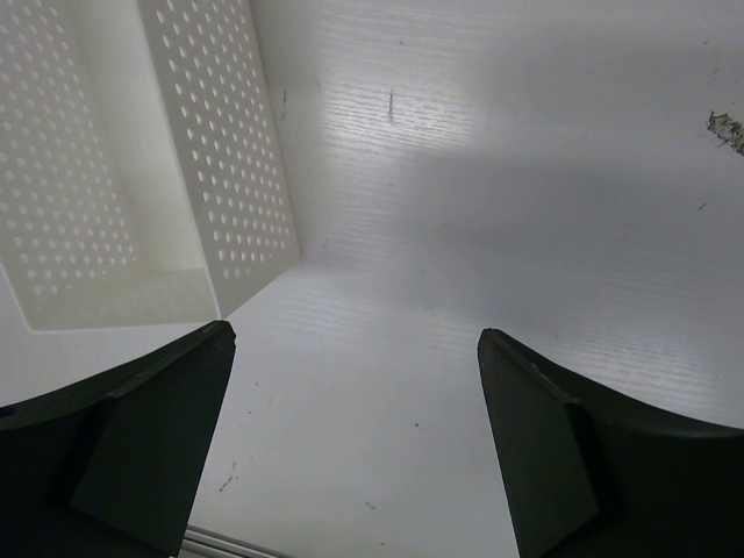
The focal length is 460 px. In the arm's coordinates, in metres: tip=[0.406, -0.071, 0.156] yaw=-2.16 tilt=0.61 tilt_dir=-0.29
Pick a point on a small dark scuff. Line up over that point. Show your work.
Small dark scuff: pixel (729, 130)
Spot straight below the gripper: (409, 242)
Offset right in the image ≈ 0.158 m
Offset up in the image ≈ 0.066 m
Image right, in the arm's axes = (cos(yaw), sin(yaw)) = (cos(-2.16), sin(-2.16)) = (-0.556, -0.831)
Image up, in the arm's axes = (-sin(yaw), cos(yaw)) = (0.831, -0.556)
Move = offset right × image right + offset up × image up = 0.158 × (-0.556, -0.831) + 0.066 × (0.831, -0.556) = (-0.033, -0.168) m
New position = tip + move = (0.406, -0.071) + (-0.033, -0.168) = (0.373, -0.239) m
Length of the move = √((-0.033)² + (-0.168)²) = 0.171 m
Lined up before the move (within 0.02 m)? 0.171 ≥ 0.02, so no
